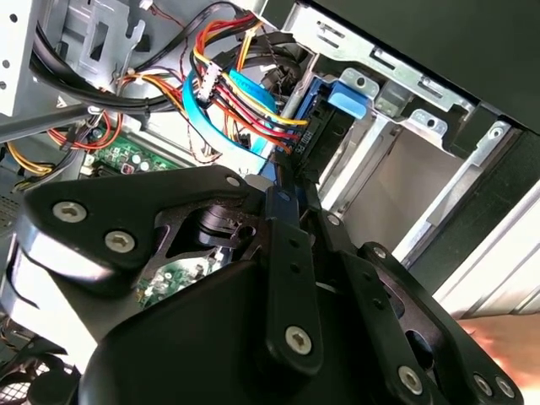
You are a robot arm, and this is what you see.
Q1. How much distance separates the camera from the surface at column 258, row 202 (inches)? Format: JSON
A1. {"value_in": 4.7}

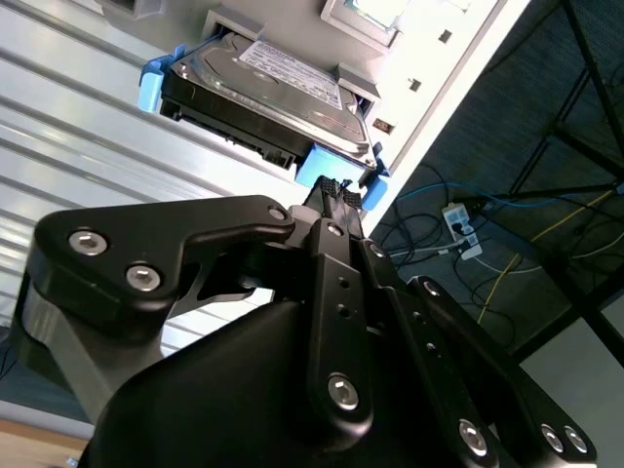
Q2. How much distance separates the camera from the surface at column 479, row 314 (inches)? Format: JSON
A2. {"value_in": 60.7}

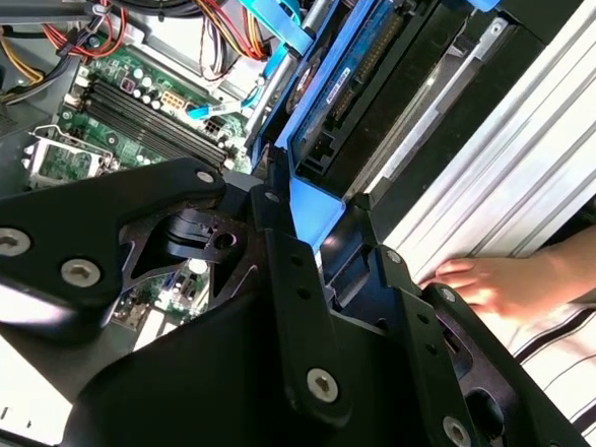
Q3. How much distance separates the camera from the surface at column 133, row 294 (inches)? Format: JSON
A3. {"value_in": 17.8}

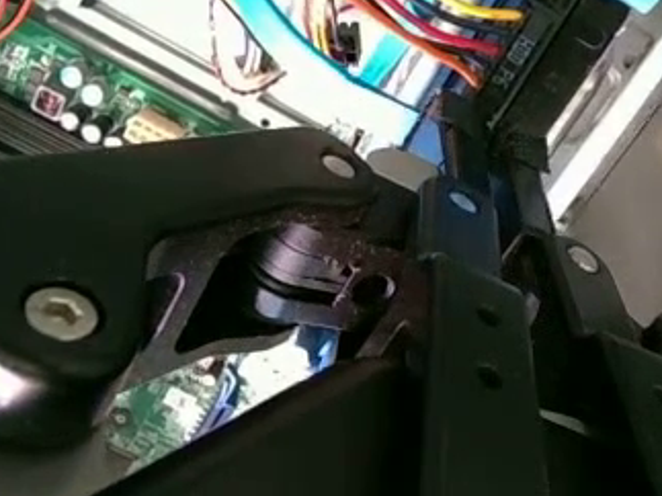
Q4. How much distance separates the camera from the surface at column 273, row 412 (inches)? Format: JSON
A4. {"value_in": 3.1}

